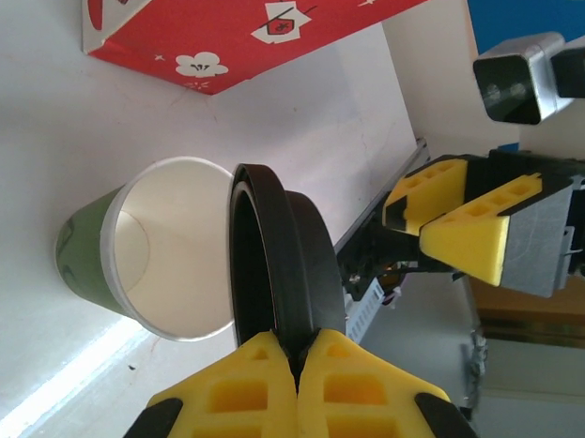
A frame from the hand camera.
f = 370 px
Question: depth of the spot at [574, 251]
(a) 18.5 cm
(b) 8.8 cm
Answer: a

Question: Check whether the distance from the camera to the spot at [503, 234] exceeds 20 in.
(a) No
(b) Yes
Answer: a

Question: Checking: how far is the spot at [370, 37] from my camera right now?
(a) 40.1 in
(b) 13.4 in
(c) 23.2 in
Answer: c

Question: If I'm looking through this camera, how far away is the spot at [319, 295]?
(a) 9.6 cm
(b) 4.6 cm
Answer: a

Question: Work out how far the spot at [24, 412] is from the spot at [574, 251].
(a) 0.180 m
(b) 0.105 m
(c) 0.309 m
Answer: c

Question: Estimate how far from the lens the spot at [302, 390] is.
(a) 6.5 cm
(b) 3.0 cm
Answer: a

